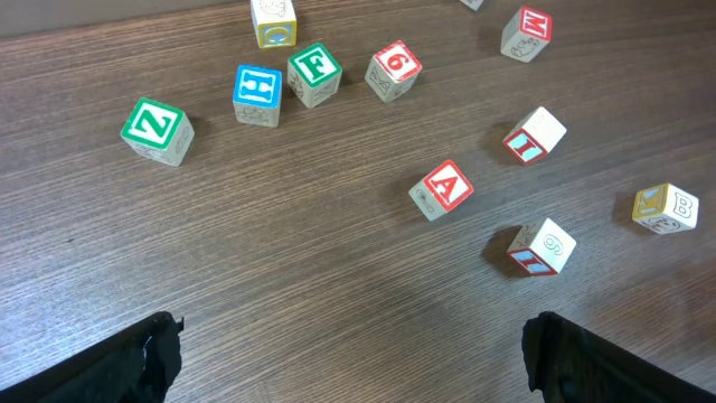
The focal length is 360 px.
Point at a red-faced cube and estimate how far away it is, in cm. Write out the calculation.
Pixel: (394, 67)
Opposite edges: (373, 87), (412, 54)
Span in the image = √((412 - 373)² + (87 - 54)²) = 51 px
Real span ≈ 3.9 cm
Depth = focal length · real span / span in the image = 360 · 3.9 / 51 = 27.5 cm
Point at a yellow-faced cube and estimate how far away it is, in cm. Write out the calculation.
Pixel: (280, 35)
Opposite edges: (254, 24), (295, 24)
Span in the image = 295 - 254 = 41 px
Real span ≈ 3.0 cm
Depth = focal length · real span / span in the image = 360 · 3.0 / 41 = 26.3 cm
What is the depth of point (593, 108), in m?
0.34
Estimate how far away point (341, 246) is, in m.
0.26
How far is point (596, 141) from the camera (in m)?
0.33
